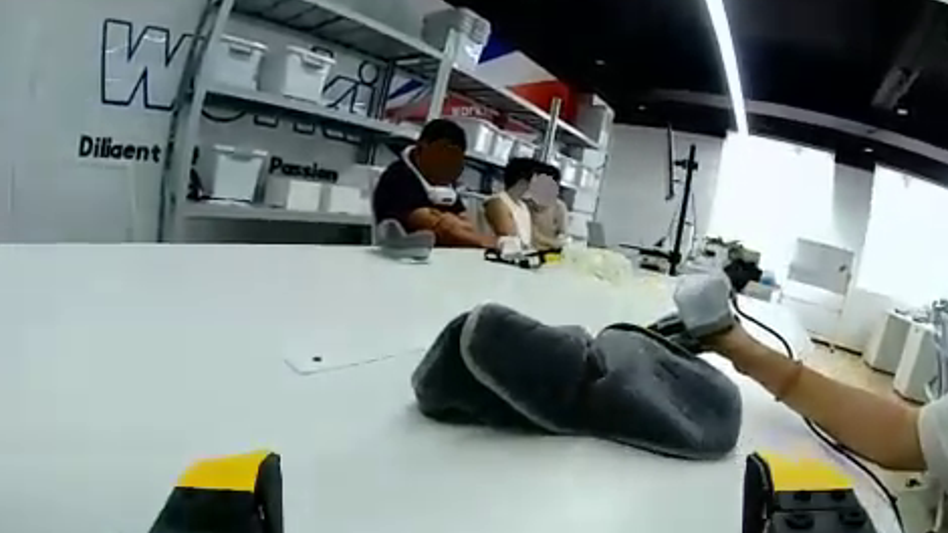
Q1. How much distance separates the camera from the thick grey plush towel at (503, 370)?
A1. about 34.0 centimetres

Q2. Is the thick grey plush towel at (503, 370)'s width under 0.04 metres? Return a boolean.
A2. false

